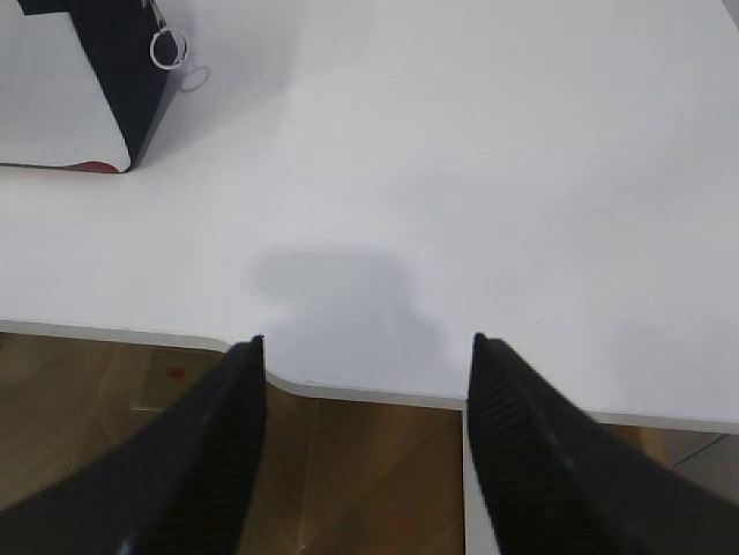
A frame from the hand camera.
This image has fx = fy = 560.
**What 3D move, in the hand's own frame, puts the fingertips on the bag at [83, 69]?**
left: 6.4 in; up: 1.3 in; forward: 10.2 in

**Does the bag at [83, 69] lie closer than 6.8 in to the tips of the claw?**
no

